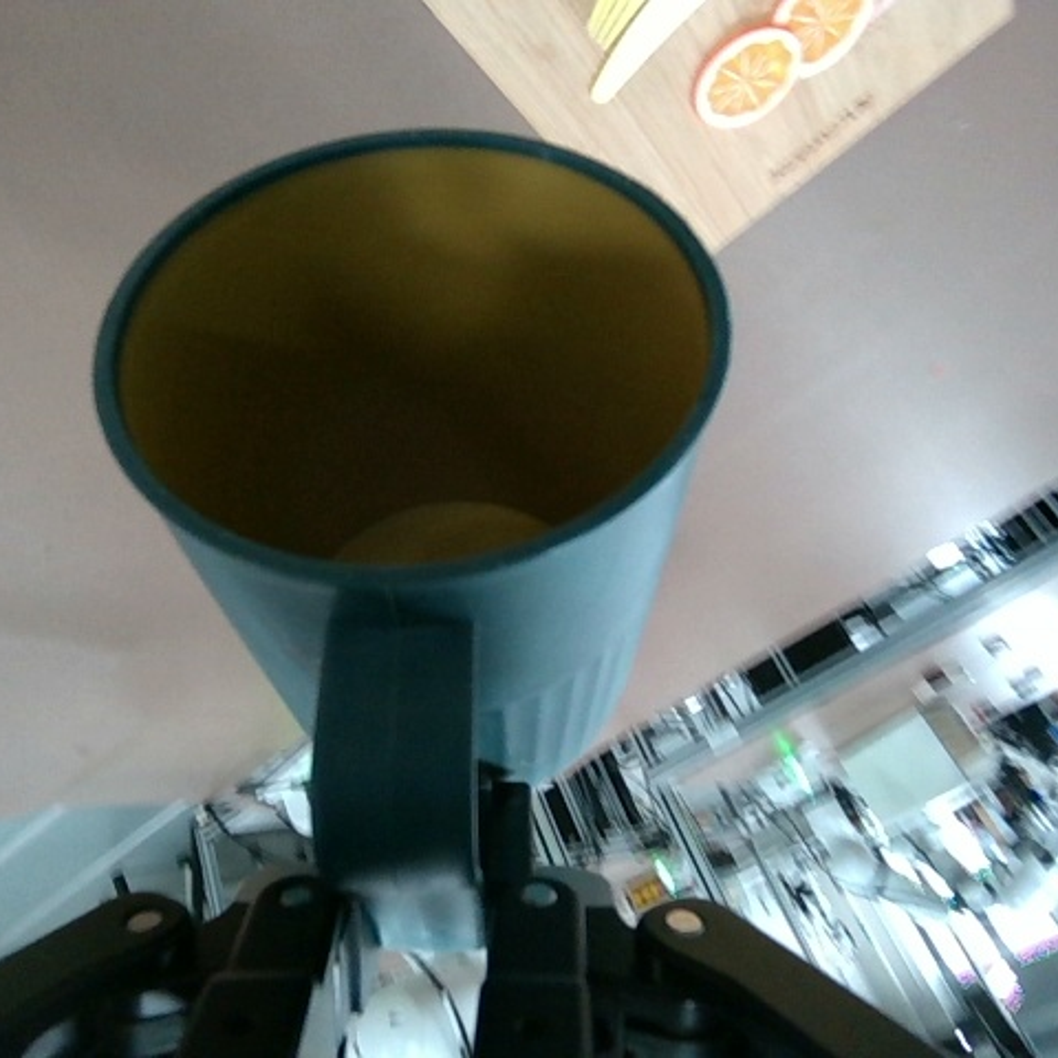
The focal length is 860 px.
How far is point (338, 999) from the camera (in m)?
0.11
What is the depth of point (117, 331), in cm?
11.9
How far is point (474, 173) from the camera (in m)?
0.13
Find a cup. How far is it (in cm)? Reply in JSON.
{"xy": [419, 510], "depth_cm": 19.6}
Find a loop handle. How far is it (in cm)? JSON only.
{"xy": [395, 750], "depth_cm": 9.4}
